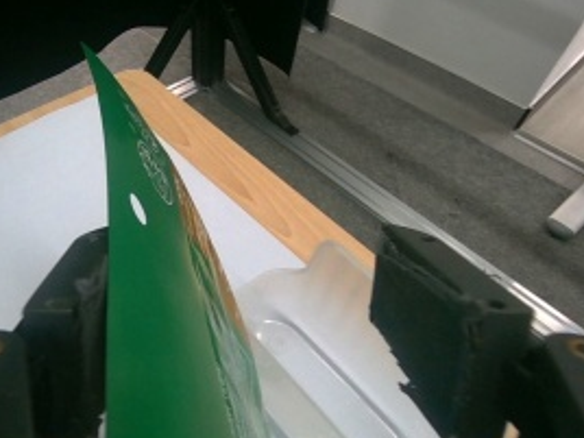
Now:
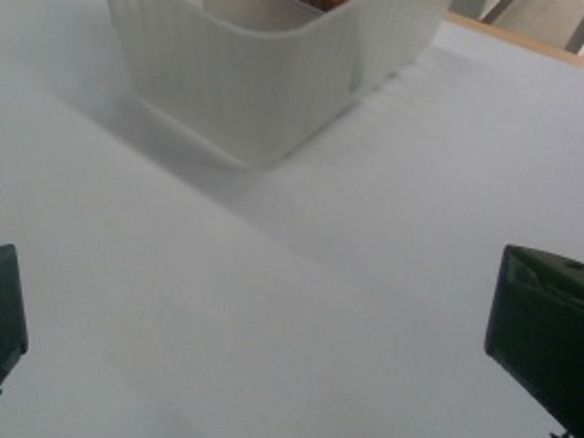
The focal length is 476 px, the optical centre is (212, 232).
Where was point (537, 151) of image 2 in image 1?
out of view
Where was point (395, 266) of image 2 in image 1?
out of view
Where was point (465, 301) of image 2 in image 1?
out of view
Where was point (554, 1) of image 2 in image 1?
out of view
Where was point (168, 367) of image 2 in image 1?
out of view
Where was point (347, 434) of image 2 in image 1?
out of view
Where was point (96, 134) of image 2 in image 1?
out of view
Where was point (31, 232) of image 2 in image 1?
out of view
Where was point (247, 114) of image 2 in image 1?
out of view
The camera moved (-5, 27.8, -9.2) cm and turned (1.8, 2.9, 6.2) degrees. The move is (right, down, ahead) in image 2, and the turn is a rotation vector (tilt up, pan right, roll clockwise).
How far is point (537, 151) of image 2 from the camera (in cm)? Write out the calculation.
Same point in image 1: out of view, so can't triangulate
Depth ≈ 30.1 cm
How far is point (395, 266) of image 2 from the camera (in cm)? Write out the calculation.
Same point in image 1: out of view, so can't triangulate
Depth ≈ 24.7 cm
